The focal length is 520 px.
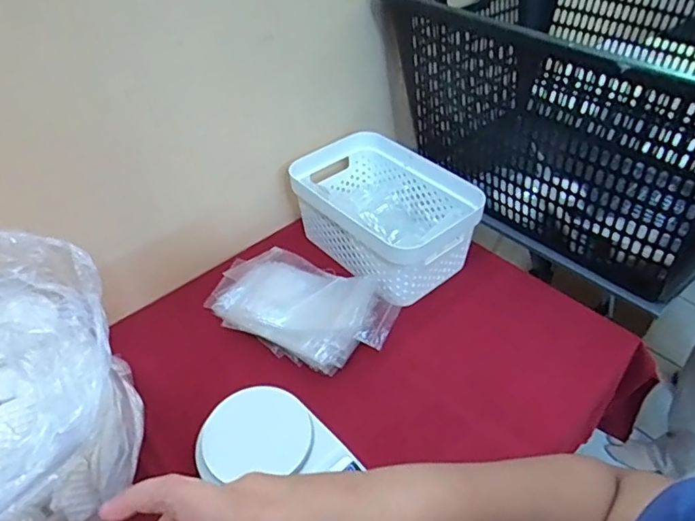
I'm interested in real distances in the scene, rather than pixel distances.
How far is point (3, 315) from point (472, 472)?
0.343 meters

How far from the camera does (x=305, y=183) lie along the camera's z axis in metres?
0.759

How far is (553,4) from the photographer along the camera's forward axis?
3.141 ft

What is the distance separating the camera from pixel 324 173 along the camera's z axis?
2.819ft

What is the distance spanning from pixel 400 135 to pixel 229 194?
0.308 metres

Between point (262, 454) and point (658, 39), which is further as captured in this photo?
point (658, 39)

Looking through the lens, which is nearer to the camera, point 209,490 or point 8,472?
point 209,490

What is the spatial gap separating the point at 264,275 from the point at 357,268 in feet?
0.436

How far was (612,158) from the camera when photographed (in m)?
0.585

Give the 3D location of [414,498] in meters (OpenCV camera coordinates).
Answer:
(0.035, 0.123, 0.271)

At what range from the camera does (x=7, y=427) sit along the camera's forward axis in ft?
1.218

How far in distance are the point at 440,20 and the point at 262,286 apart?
41.8 centimetres

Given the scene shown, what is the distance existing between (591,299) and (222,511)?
102.3cm

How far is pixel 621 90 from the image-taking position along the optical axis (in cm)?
54.8

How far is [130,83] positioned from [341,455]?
62.8 centimetres

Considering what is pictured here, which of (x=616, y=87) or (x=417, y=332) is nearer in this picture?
(x=616, y=87)

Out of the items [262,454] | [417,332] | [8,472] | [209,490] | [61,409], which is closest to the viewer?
[209,490]

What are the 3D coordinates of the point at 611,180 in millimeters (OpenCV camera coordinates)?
(305, -92, 607)

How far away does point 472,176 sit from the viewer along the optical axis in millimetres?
792

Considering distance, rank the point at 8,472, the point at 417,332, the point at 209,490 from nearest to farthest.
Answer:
the point at 209,490 < the point at 8,472 < the point at 417,332

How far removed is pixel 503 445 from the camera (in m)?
0.590

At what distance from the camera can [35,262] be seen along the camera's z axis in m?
0.381

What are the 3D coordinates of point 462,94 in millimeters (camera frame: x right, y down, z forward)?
(157, -227, 717)
